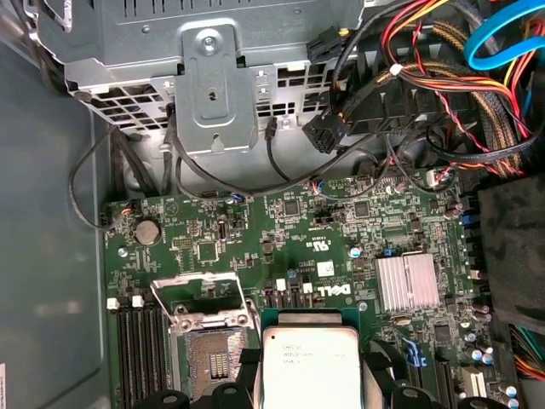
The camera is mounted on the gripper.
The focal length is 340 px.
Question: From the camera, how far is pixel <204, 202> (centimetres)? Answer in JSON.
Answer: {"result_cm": 28.8}

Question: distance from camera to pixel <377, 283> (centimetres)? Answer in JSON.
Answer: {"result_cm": 27.4}

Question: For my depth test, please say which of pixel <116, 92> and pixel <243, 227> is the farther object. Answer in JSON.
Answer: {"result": "pixel <243, 227>"}

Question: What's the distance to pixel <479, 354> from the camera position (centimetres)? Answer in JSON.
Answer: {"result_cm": 25.9}

